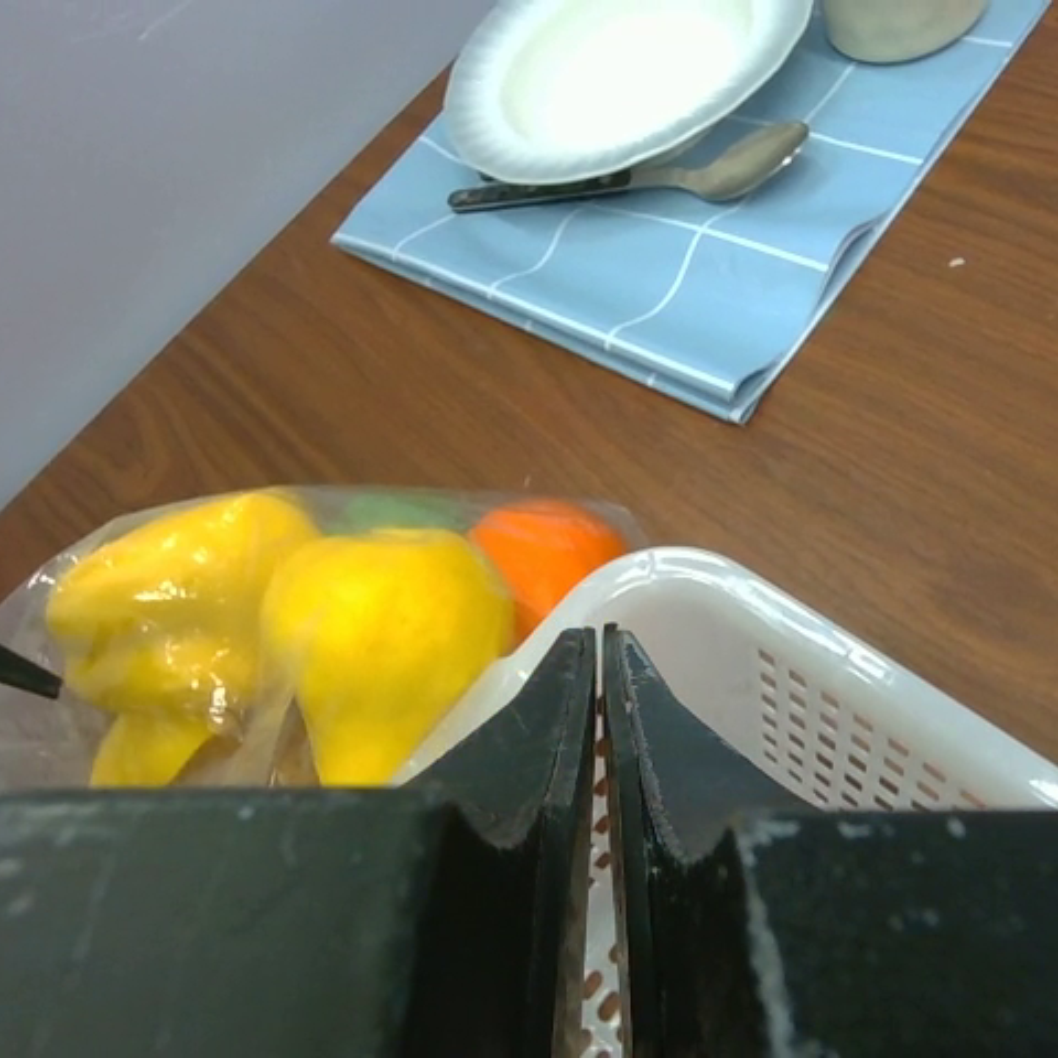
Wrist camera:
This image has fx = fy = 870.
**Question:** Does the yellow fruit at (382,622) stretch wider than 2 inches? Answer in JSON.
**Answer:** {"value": true}

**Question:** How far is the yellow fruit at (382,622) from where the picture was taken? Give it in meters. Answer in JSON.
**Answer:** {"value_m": 0.246}

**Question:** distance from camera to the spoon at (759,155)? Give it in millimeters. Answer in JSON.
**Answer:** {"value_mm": 415}

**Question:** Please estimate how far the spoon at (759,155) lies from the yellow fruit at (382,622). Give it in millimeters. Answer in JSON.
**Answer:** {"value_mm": 302}

